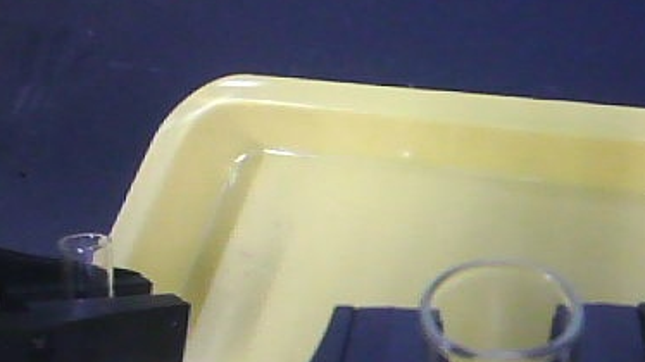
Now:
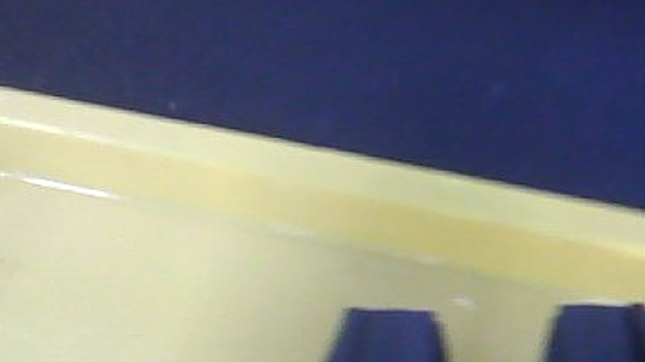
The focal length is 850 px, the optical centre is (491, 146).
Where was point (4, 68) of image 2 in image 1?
[262, 62]
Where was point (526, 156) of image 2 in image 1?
out of view
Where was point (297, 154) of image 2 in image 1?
[533, 106]
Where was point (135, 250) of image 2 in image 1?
[391, 208]
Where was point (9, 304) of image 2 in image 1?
[289, 259]
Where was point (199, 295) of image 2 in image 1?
[451, 243]
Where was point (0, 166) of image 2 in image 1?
[266, 144]
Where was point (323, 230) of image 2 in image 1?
[558, 178]
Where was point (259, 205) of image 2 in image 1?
[499, 159]
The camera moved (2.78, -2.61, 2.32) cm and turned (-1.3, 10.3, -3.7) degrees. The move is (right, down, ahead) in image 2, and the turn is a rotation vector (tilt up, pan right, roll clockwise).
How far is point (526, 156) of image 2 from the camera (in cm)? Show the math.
Match in image 1: out of view, so can't triangulate
Estimated depth: about 33.0 cm
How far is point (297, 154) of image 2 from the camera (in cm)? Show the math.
Match in image 1: (533, 106)
Lens distortion: small
Corrected for the turn = (533, 106) rotated by (1.3, -10.3, 3.7) degrees = (383, 84)
Parallax in x = 383 - 297 = 86 px
Pixels from centre = 383 - 491 = -108 px
Depth = (focal length * move right - pixels from centre * move ahead) / parallax = (850 * 2.78 - (-108) * 2.32) / 86 = (2363 - (-250.56)) / 86 = 2613.56 / 86 = 30.4 cm
